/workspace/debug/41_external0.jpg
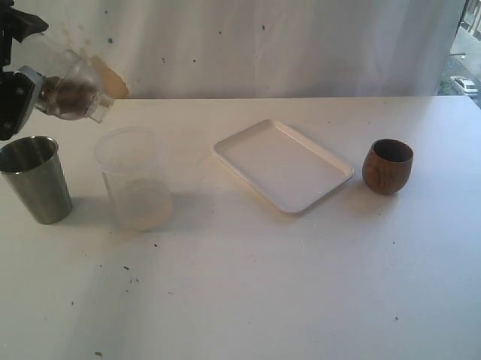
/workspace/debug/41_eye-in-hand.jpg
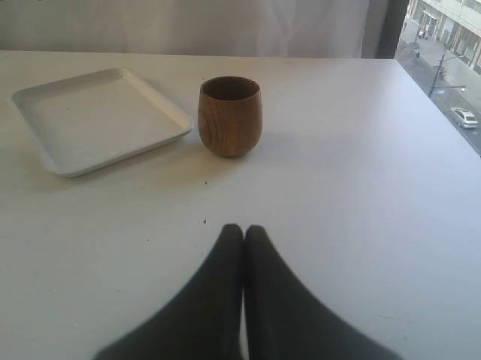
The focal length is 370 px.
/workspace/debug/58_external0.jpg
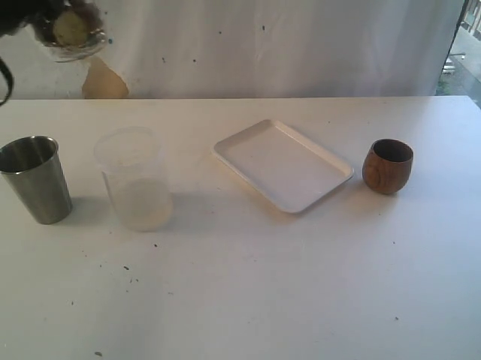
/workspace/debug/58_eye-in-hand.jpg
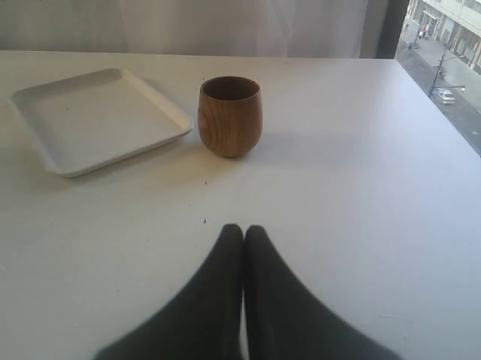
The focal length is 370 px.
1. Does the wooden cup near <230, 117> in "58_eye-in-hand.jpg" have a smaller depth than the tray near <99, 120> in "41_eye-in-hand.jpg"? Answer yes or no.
yes
